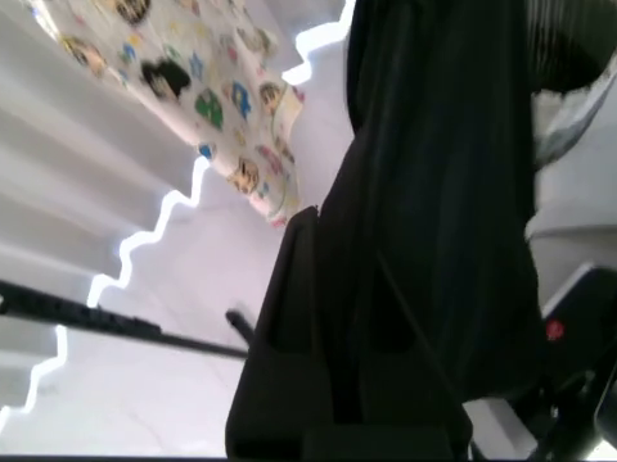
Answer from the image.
Along the camera's viewing axis, pixel (x=117, y=425) is 1147 mm out.
Pixel (x=118, y=162) has a depth from the camera of 1103 mm.
From where the picture was taken, pixel (x=45, y=239) is about 1069 mm away.
The distance between the lens and pixel (x=13, y=172) is 919 mm.
The depth of pixel (x=113, y=188) is 1136 mm.
The depth of pixel (x=199, y=370) is 1126 mm.
Along the camera's viewing axis, pixel (x=576, y=431) is 267 mm out.
